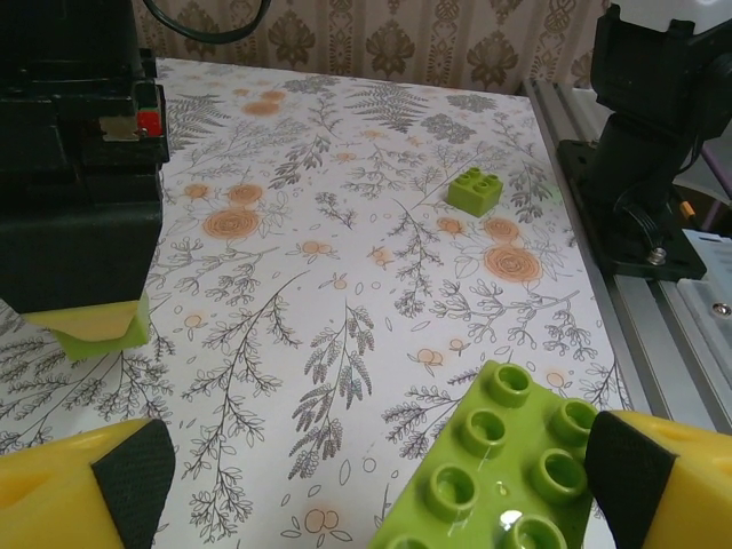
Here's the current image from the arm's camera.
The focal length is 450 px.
which is deeper the surface at (113, 247) or the surface at (54, 494)

the surface at (113, 247)

Tell me the distance between the camera and the surface at (345, 518).

approx. 17.9 cm

Range to the surface at (201, 328)?

approx. 24.9 cm

The surface at (596, 112) or the surface at (681, 146): which one is farther away from the camera?

the surface at (596, 112)

The surface at (539, 487) is how far from the camera?

approx. 9.5 cm

how far the surface at (539, 487) from the surface at (54, 494)

approx. 8.8 cm

